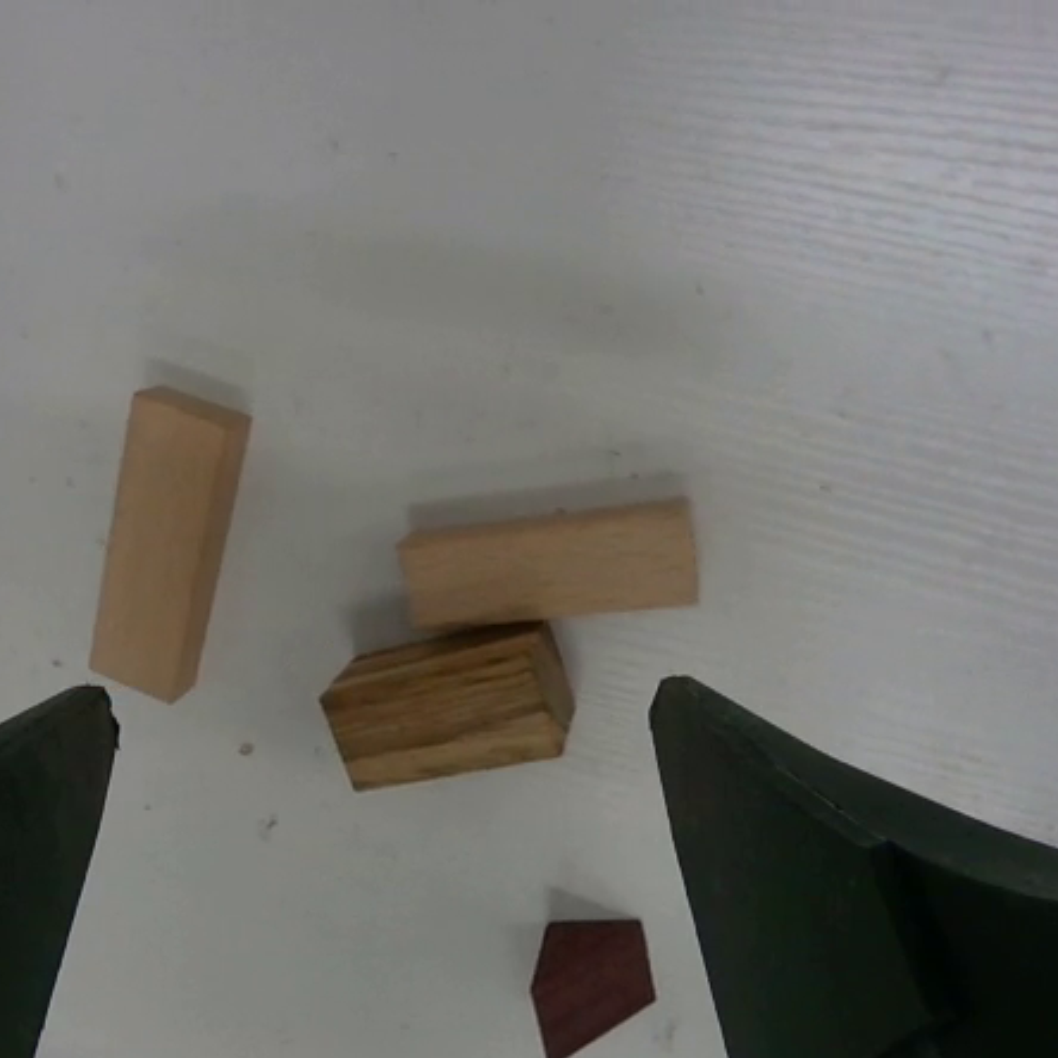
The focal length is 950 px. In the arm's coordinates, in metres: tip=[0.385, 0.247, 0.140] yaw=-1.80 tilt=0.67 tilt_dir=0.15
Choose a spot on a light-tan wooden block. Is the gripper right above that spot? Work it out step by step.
Light-tan wooden block: at (561, 565)
Spot straight below the gripper: (503, 557)
Offset right in the picture: about 0.014 m
Offset up in the picture: about -0.001 m
Picture right, in the arm's axes = (cos(yaw), sin(yaw)) = (cos(-1.80), sin(-1.80)) = (-0.227, -0.974)
Picture up, in the arm's axes = (-sin(yaw), cos(yaw)) = (0.974, -0.227)
Move = offset right * picture right + offset up * picture up = 0.014 * (-0.227, -0.974) + (-0.001) * (0.974, -0.227) = (-0.004, -0.013) m
Goal = tip + move = (0.385, 0.247) + (-0.004, -0.013) = (0.381, 0.234) m
Distance to move = sqrt((-0.004)^2 + (-0.013)^2) = 0.014 m
Lined up (within 0.02 m)? 0.014 < 0.02, so yes
